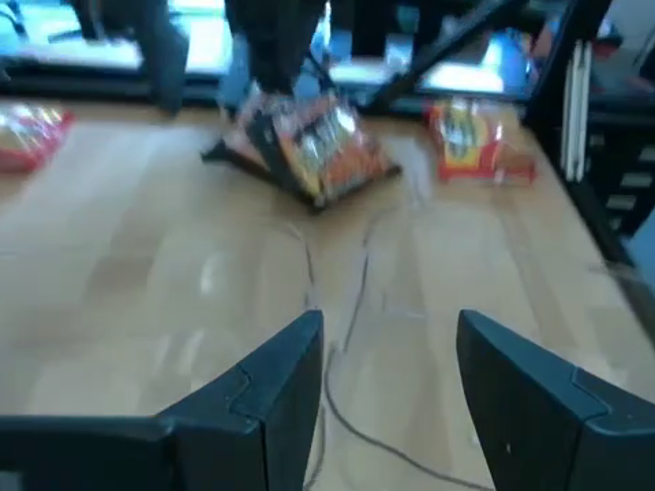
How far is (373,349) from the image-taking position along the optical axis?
0.341 meters

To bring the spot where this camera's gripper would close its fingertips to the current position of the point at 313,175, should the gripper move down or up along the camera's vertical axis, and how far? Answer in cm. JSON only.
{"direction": "up", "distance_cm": 8.6}

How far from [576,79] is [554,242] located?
0.220 meters

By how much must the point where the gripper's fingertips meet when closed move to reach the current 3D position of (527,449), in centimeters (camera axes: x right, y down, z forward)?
(1.8, 1.3, -3.9)

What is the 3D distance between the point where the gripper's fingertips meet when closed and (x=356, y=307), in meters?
0.261

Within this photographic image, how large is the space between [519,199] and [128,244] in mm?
403

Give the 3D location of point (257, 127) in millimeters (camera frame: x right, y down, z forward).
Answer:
(-69, -116, 440)

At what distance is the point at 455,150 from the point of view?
49.7 centimetres

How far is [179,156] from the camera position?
19.80 inches

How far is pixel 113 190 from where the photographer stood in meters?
0.457

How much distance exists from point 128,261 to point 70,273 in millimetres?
46

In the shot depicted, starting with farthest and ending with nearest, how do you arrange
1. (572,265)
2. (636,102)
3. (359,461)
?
(636,102), (572,265), (359,461)

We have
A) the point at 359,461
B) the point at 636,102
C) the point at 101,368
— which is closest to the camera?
the point at 359,461

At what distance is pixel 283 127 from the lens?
42.7cm

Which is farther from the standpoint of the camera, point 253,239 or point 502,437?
point 253,239

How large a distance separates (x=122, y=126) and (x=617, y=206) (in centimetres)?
71.3

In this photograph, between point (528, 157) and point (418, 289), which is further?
point (528, 157)

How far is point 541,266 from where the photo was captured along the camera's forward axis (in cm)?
41.1

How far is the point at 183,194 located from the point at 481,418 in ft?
1.375

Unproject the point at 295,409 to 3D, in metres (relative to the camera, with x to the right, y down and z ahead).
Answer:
(-0.005, 0.028, 0.074)

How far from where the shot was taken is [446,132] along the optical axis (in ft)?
1.689

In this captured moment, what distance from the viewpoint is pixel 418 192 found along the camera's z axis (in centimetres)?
48.2

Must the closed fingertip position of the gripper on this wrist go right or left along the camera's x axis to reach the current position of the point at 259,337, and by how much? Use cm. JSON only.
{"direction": "left", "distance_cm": 6.7}

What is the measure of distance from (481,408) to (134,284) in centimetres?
34.5

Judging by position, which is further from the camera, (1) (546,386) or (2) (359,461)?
(2) (359,461)

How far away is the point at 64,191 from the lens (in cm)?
45.2

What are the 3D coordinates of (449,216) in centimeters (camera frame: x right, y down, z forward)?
(12.8, -3.1, 45.6)
